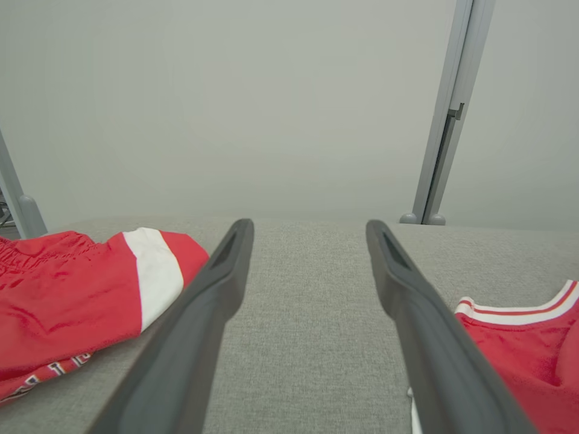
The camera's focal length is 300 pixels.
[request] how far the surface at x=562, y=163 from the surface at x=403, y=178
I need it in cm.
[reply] 35.3 cm.
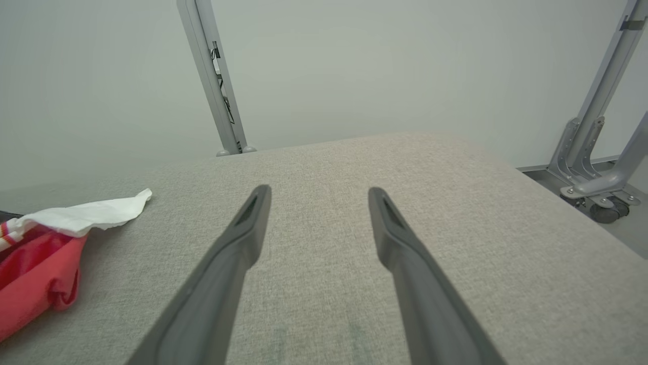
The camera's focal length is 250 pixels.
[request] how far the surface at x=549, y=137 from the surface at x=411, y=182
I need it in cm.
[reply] 76.9 cm.
